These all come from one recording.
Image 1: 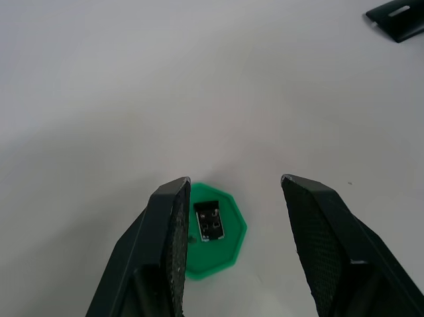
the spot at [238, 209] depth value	141mm
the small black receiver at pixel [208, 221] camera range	135mm
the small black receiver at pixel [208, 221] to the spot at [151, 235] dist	74mm
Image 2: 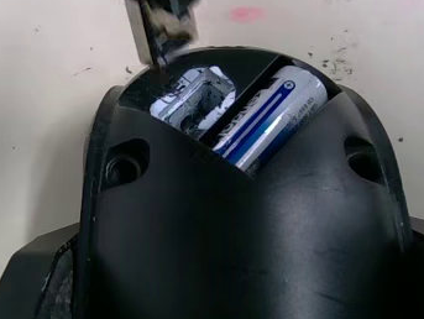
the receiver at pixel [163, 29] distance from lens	90mm
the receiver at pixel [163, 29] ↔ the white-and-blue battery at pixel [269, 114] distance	25mm
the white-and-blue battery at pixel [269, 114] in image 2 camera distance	92mm
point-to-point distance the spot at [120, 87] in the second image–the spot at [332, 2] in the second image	70mm
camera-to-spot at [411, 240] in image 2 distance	84mm
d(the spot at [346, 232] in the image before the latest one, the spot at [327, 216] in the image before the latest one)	6mm
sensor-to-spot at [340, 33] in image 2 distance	136mm
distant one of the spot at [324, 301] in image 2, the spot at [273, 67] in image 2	the spot at [273, 67] in image 2
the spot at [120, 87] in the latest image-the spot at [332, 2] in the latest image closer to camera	the spot at [120, 87] in the latest image
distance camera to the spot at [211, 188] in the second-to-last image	148mm
